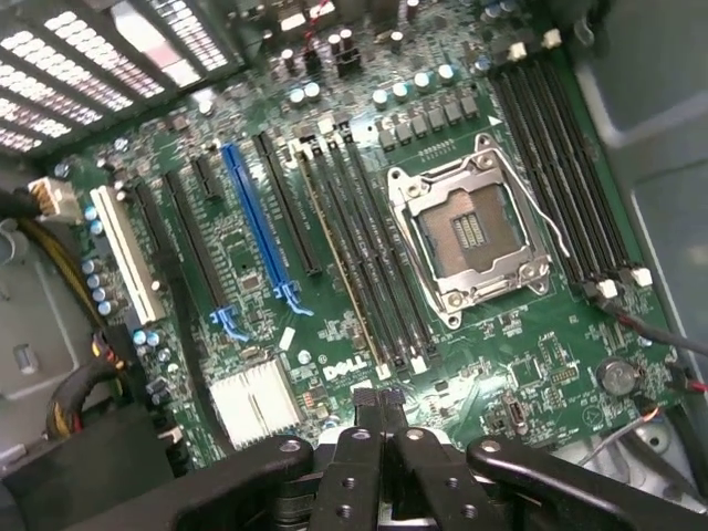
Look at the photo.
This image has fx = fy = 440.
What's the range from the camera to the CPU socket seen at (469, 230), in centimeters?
About 26.1 cm from the camera.
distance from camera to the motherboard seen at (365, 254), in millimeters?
The motherboard seen at (365, 254) sits about 265 mm away.
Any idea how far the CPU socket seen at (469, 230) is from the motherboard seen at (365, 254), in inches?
Just about 2.5 in.
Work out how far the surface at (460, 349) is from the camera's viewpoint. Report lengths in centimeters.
It's about 26.5 cm away.
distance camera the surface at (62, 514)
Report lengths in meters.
Roughly 0.174 m from the viewpoint.
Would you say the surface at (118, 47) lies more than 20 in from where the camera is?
No
